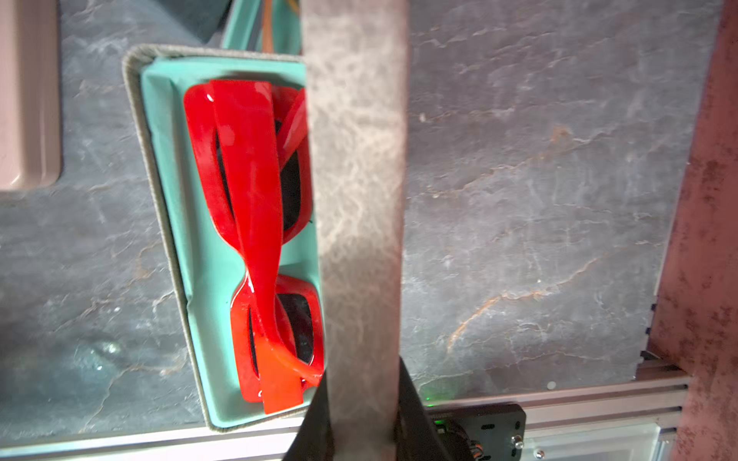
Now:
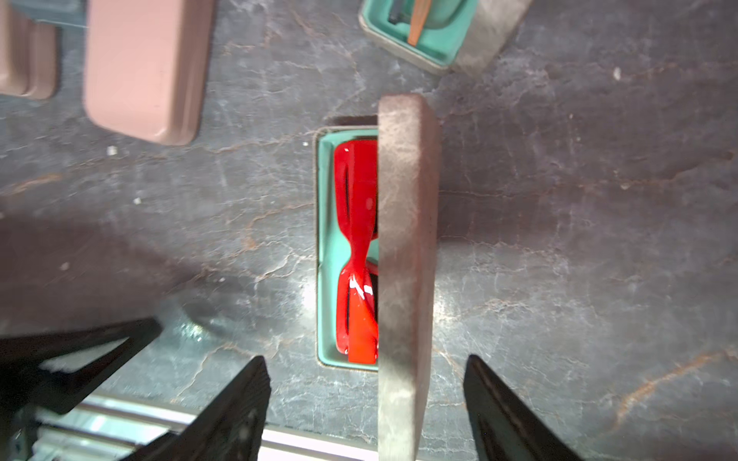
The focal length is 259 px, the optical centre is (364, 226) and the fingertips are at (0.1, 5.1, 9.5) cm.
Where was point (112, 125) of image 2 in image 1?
out of view
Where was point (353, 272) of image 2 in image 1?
[253, 295]
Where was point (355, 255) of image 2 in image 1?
[252, 270]
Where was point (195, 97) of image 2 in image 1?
[51, 139]
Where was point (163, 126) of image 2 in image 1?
[17, 174]
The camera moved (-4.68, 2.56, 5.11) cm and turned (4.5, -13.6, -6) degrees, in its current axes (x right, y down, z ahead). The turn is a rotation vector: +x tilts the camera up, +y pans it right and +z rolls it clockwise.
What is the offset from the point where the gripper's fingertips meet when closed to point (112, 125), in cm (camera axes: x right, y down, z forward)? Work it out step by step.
Same point in image 1: out of view, so can't triangulate
Depth ≈ 18.1 cm
Right of the camera ≈ -17.7 cm
Down from the camera ≈ -6.6 cm
Offset = (right, down, depth) − fingertips = (-17.7, -6.6, 18.1) − (0.1, 5.1, 9.5) = (-17.8, -11.7, 8.6) cm
If I closed now, would that point be between the fingertips? no
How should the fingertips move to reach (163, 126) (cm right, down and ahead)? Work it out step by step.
Same point in image 1: (17, 174)
Lens distortion: small, but non-square pixels can throw off triangulation
Depth ≈ 17.6 cm
Right of the camera ≈ -13.7 cm
Down from the camera ≈ -6.3 cm
Offset = (right, down, depth) − fingertips = (-13.7, -6.3, 17.6) − (0.1, 5.1, 9.5) = (-13.8, -11.4, 8.1) cm
If I closed now, would that point be between the fingertips? no
